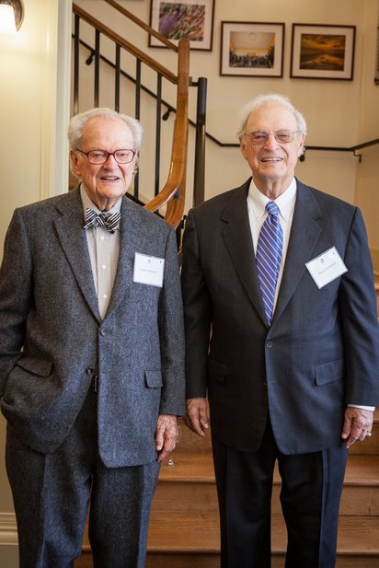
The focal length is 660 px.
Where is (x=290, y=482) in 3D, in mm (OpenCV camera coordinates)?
(297, 585, 1937)

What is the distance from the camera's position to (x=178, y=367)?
5.90 ft

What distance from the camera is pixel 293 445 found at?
186 centimetres

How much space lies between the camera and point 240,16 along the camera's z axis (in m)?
5.21

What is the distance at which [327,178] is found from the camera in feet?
17.7

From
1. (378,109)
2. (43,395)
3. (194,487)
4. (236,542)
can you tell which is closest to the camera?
(43,395)

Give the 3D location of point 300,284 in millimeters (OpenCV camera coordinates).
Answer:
(307, 0, 1817)

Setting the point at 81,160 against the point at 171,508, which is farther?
the point at 171,508

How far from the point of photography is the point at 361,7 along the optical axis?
5.18 m

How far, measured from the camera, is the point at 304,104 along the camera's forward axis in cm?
529

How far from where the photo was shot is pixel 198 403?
1.94 m

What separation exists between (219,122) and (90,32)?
4.06ft

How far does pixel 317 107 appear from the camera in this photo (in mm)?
5304

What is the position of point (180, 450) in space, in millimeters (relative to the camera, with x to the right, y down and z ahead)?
(-40, 760, 3000)

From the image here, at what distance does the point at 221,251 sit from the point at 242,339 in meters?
0.26

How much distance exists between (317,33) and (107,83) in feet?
5.65

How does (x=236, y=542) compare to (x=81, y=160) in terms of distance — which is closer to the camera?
(x=81, y=160)

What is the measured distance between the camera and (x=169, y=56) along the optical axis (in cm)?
531

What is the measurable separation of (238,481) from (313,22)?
4280 millimetres

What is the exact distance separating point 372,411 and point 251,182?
759mm

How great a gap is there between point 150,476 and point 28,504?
1.07 feet

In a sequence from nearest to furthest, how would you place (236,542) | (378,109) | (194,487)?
(236,542), (194,487), (378,109)

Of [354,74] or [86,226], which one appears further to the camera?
[354,74]
